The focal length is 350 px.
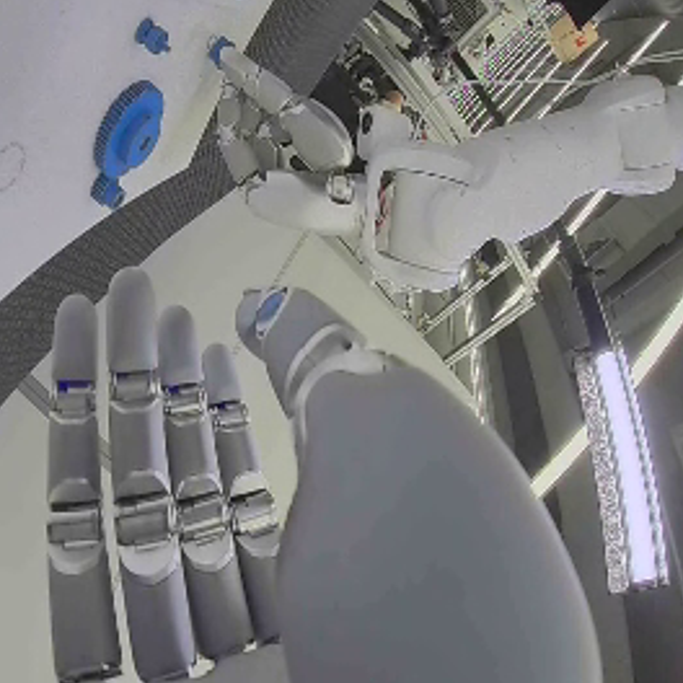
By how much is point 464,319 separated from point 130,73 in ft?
8.19

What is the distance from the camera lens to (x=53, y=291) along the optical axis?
0.796ft

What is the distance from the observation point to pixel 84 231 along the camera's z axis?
0.24m

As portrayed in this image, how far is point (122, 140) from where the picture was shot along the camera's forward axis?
0.20m

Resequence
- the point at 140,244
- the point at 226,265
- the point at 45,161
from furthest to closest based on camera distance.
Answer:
1. the point at 226,265
2. the point at 140,244
3. the point at 45,161

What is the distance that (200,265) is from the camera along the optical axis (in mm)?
909

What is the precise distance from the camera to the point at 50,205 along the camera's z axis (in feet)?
0.59

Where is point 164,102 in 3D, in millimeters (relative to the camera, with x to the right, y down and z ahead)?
(-134, -159, 239)

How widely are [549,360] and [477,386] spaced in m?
0.56

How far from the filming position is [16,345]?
0.716ft

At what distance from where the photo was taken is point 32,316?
0.746 ft

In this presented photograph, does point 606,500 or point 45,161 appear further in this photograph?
point 606,500

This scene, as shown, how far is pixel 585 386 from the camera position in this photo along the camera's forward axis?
0.55 metres

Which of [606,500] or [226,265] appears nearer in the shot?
[606,500]

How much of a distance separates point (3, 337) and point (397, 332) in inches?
43.66

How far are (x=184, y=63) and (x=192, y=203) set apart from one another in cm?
27.0

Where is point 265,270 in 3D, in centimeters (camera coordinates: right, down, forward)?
(-22.6, -17.5, 103.9)

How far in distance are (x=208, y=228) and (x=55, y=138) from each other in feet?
2.76

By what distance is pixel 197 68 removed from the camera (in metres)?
0.25

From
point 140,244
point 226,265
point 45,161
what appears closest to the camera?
point 45,161

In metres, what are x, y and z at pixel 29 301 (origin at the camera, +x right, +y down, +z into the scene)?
(-0.246, -0.039, 0.214)

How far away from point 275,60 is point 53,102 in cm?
31.1
